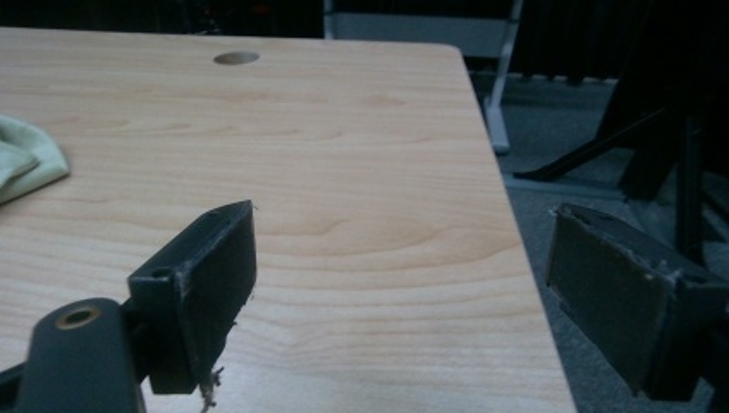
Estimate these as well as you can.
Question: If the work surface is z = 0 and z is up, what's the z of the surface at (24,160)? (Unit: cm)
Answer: Its height is 1.7 centimeters.

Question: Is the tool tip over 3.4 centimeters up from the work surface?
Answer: yes

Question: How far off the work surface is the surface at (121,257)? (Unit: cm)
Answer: It's 0.0 centimeters up.

